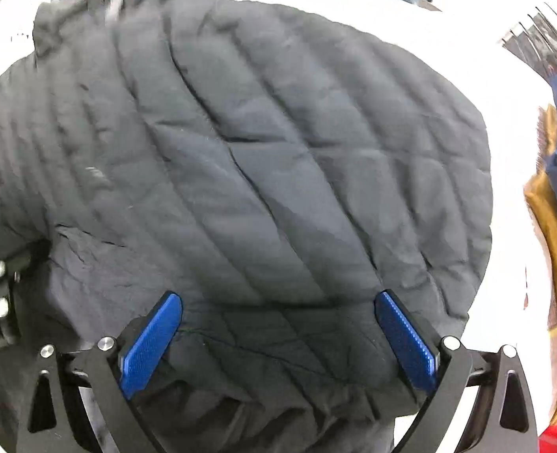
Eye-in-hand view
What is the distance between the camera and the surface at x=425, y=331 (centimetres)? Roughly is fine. 7 centimetres
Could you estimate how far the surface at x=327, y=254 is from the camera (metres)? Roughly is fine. 0.13 metres
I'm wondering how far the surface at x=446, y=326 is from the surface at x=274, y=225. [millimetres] 147 millimetres
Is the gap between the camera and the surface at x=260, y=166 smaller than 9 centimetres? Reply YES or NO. NO
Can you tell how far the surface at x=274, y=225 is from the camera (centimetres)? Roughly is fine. 14 centimetres
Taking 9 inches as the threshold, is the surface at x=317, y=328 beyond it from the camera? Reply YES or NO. NO
